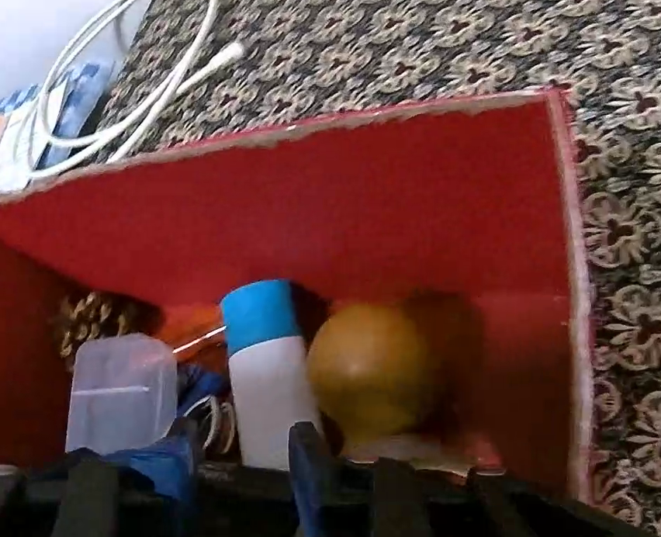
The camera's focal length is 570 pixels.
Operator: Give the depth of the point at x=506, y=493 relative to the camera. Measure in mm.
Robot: approximately 80 mm
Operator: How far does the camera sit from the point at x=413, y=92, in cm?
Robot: approximately 34.3 cm
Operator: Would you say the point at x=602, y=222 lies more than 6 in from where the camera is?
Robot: yes
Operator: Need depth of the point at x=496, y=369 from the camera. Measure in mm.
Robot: approximately 246 mm
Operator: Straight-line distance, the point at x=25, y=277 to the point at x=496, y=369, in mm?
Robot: approximately 253 mm
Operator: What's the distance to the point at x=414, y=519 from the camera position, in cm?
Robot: approximately 7.4 cm
